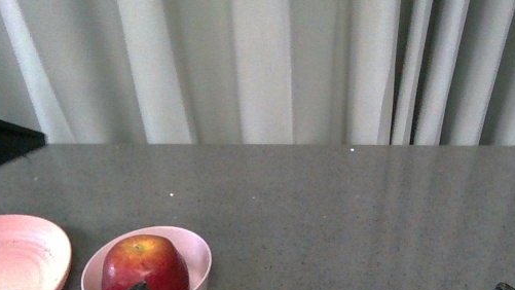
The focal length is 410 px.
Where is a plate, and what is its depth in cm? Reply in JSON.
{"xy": [13, 256], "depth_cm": 45.8}
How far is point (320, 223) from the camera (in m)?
0.518
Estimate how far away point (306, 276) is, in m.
0.438
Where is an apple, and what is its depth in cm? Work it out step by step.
Pixel: (146, 258)
Edge pixels: (103, 272), (187, 272)
Apparent size = 187 - 103 = 84 px
Actual size: about 7.4 cm
Distance from the camera = focal length * actual size / apparent size = 410 * 7.4 / 84 = 36.1 cm
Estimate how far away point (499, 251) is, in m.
0.473
